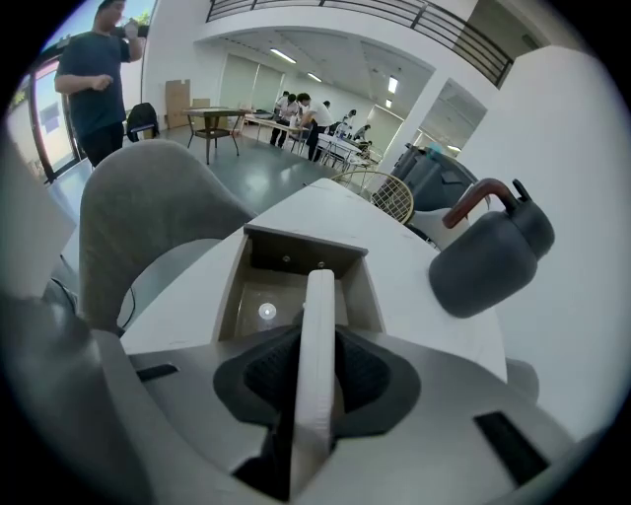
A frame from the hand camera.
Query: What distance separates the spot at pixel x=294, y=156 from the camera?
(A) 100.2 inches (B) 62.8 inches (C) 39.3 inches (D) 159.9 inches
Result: A
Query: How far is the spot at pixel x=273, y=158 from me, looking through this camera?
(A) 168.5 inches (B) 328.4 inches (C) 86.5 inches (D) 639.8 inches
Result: C
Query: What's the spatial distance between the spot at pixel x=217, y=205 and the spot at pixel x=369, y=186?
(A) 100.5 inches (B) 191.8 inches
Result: A
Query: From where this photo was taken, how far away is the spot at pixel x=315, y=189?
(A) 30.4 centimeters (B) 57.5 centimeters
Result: A
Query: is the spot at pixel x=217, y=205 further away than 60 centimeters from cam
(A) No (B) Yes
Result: A
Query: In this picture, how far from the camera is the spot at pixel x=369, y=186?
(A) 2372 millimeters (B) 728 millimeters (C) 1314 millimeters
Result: A
